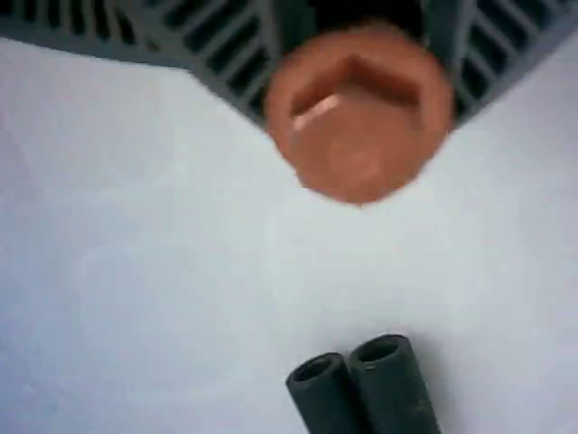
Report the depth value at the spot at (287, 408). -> 19.7 cm.
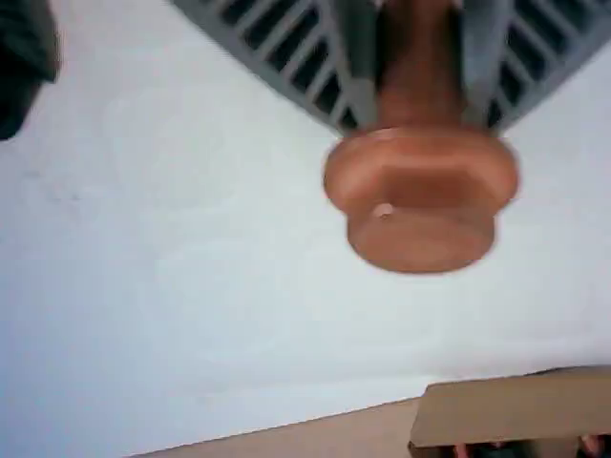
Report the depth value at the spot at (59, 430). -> 27.8 cm.
